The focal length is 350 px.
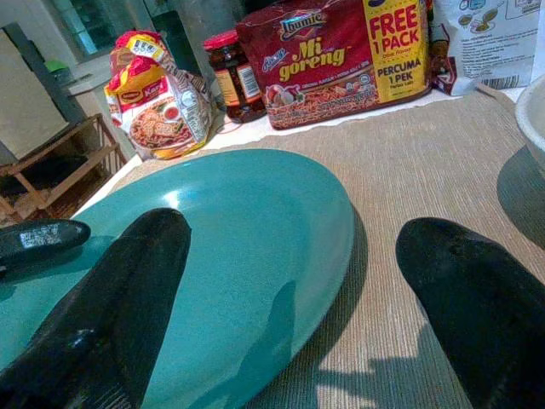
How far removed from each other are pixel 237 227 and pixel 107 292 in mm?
172

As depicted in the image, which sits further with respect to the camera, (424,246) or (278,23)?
(278,23)

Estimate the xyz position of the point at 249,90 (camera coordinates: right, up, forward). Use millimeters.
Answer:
(-29, 132, 416)

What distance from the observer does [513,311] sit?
0.200 feet

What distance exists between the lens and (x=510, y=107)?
26.3 centimetres

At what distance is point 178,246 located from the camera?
94 millimetres

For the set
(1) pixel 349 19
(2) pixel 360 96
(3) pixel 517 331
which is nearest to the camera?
(3) pixel 517 331

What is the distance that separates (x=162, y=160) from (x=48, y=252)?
0.648 ft

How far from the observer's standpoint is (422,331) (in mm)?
146

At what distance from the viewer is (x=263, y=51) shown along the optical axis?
0.341 metres

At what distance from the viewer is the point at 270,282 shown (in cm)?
18.6

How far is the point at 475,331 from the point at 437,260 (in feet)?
0.058

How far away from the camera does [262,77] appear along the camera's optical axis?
1.168 feet

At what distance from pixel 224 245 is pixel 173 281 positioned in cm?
13.6

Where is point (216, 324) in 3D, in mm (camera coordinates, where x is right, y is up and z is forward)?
(-29, -63, 176)

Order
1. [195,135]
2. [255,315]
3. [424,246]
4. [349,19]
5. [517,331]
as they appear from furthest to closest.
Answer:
1. [195,135]
2. [349,19]
3. [255,315]
4. [424,246]
5. [517,331]

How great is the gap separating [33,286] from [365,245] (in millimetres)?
226

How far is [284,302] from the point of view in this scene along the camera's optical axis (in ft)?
0.557

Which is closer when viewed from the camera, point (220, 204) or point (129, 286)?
point (129, 286)

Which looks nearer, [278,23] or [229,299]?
[229,299]

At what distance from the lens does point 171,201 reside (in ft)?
0.933

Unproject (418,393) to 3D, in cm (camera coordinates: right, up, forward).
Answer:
(5.4, -7.2, 12.8)

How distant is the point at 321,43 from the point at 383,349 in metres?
0.275
